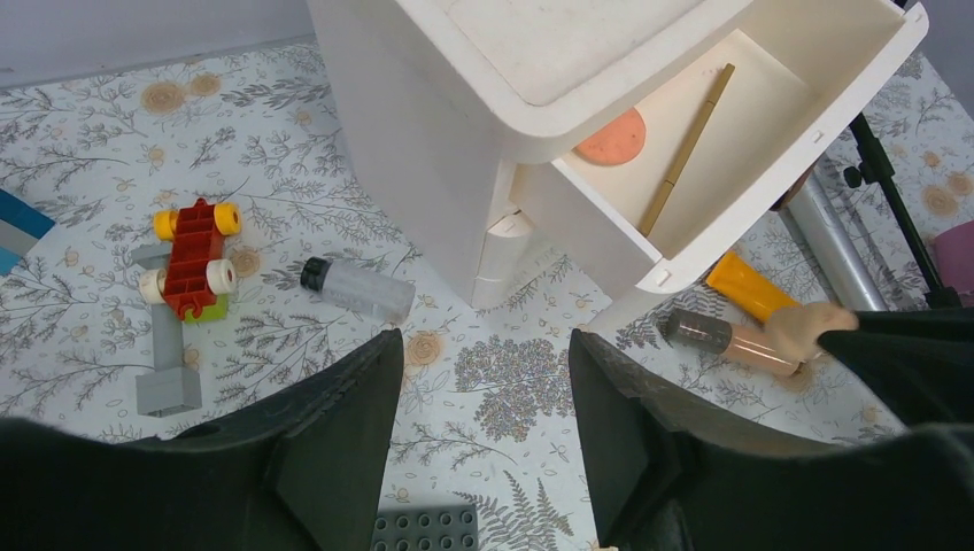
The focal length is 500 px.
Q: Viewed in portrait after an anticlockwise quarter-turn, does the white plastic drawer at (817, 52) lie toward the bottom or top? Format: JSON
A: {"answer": "top"}
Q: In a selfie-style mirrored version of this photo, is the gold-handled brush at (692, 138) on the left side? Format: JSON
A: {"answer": "yes"}
